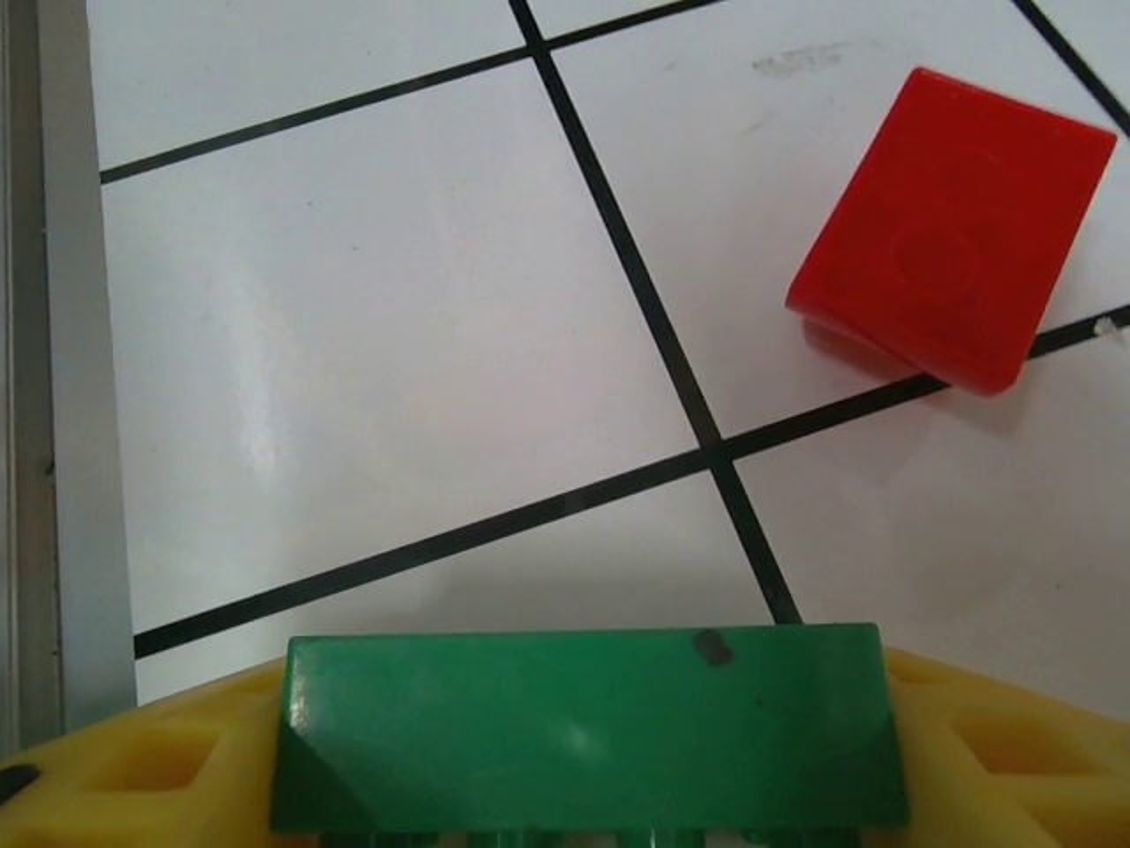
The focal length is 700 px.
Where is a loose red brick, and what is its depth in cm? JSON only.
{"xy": [954, 219], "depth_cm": 10.3}
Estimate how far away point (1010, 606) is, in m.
0.10
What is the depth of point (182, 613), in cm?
11.2
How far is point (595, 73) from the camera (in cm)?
14.8
